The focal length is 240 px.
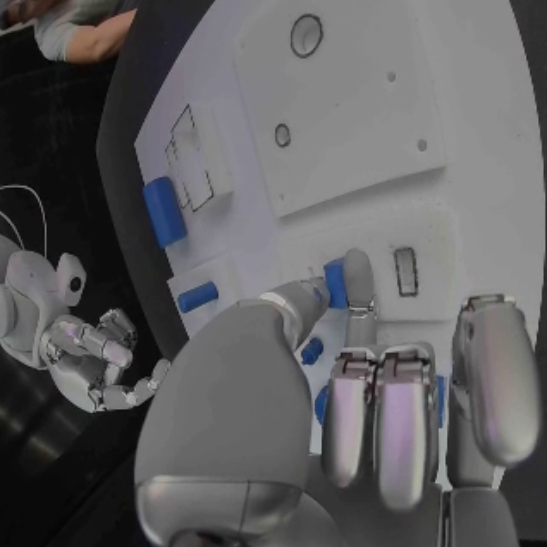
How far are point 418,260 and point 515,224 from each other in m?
0.054

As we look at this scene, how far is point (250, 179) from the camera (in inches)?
7.20

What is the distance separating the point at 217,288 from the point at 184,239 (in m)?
0.078

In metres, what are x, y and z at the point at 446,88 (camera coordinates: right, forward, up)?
(0.076, 0.081, 0.075)

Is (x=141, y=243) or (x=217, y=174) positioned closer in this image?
(x=217, y=174)

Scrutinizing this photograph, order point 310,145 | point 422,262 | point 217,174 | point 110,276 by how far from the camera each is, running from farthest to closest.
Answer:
point 110,276, point 217,174, point 310,145, point 422,262

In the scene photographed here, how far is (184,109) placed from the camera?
17.8 centimetres

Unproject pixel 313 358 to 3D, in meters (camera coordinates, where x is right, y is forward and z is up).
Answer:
(0.032, 0.181, -0.054)

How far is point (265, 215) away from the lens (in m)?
0.184

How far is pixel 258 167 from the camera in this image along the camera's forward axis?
0.174 meters

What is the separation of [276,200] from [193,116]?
92 mm

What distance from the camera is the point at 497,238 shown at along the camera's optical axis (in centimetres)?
8.2

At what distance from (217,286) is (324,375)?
0.126 metres

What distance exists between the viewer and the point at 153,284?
42.9cm

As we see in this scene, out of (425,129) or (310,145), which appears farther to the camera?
(310,145)

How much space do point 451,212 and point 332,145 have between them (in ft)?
0.227

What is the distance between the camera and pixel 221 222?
22.4 cm

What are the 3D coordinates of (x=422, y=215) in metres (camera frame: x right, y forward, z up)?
(0.073, 0.103, 0.026)

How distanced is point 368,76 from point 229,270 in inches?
6.76

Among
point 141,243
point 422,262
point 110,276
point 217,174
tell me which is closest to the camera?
point 422,262

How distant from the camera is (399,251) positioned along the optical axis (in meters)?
0.115

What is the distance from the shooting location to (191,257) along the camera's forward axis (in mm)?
282
